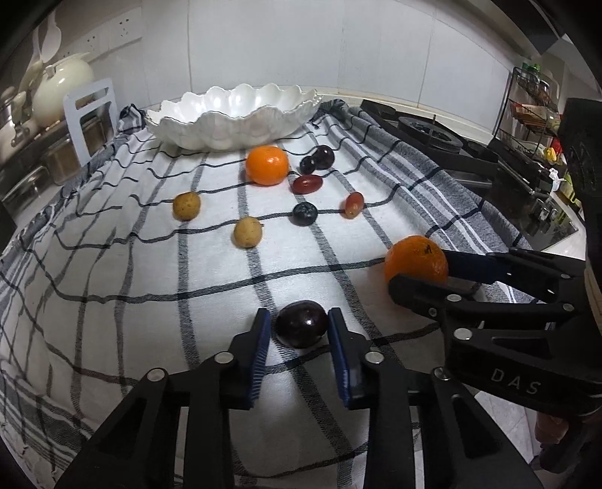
Must the checked cloth at (158, 312) go left or right to be in the horizontal centre of the picture?
Answer:
right
Going by the image alone, is the dark red oblong fruit at (307, 183) on the right or the left of the white scalloped bowl at (211, 129)?
Answer:
right
To get to the checked cloth at (158, 312), which way along the depth axis does the dark red oblong fruit at (307, 183) move, closer to the camera or farther from it?
Answer:
closer
which direction does the reddish grape at (353, 203) need to be dragged to reach the checked cloth at (158, 312), right or left?
Answer:
left
To place the dark plum at (301, 328) at the checked cloth at (158, 312), which direction across the image would it travel, left or right?
Answer:
left
